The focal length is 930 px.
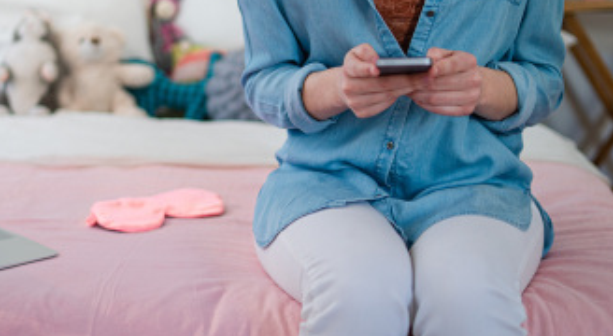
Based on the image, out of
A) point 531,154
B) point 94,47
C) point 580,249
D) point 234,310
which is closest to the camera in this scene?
point 234,310

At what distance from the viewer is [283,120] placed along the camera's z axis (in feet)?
4.01

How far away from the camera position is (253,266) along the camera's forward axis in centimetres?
127

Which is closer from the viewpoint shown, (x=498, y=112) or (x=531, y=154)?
(x=498, y=112)

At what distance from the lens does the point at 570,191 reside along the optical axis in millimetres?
1676

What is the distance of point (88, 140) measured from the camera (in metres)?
2.07

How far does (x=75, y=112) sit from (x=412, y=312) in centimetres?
155

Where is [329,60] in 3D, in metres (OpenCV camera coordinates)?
(0.03, -0.14, 1.26)

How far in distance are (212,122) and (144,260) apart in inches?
43.7

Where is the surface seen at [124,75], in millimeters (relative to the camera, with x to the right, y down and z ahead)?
(-472, -240, 2403)

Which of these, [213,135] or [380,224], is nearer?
[380,224]

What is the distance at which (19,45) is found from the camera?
7.70 ft

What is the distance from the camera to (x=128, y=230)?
4.73 feet

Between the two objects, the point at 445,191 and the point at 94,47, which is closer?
the point at 445,191

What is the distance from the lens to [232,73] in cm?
234

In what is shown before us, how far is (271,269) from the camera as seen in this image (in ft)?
3.86

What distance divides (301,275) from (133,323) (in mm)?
211

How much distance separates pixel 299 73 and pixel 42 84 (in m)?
1.37

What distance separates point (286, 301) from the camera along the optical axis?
113cm

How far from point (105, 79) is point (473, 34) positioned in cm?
137

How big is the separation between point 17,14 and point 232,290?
1.54m

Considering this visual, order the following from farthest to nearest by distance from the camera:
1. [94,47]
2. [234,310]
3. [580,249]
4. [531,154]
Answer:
[94,47]
[531,154]
[580,249]
[234,310]

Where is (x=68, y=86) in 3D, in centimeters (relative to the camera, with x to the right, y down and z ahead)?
(-62, -21, 241)
